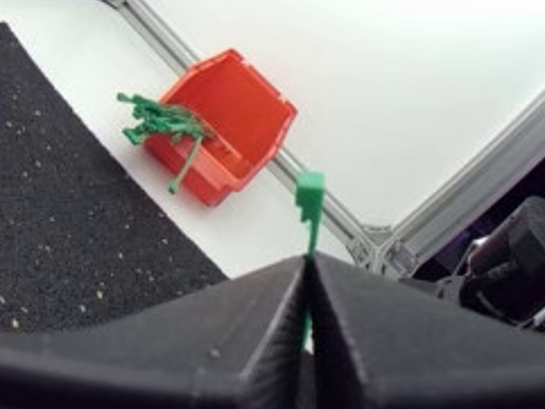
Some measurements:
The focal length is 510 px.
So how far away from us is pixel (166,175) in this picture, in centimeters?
~63.1 cm
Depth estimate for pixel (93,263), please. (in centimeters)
~42.7 cm
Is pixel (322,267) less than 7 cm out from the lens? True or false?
false
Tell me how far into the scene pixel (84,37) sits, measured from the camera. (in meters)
~0.702 m
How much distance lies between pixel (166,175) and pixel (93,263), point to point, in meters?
~0.224 m
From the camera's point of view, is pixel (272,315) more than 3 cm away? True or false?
true
